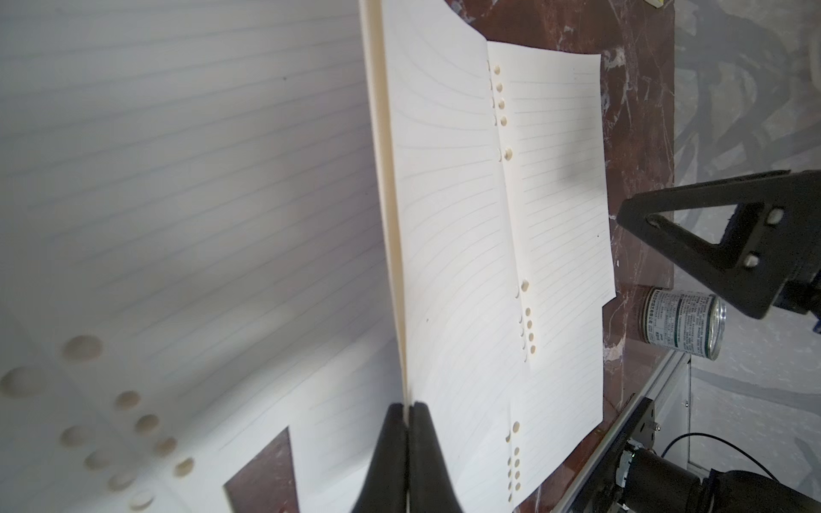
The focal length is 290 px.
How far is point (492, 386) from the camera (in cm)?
19.2
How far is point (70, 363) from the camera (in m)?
0.083
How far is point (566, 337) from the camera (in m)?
0.250
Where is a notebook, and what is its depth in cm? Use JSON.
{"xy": [306, 230], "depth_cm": 11.9}
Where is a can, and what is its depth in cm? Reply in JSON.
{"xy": [682, 319], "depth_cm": 34.4}
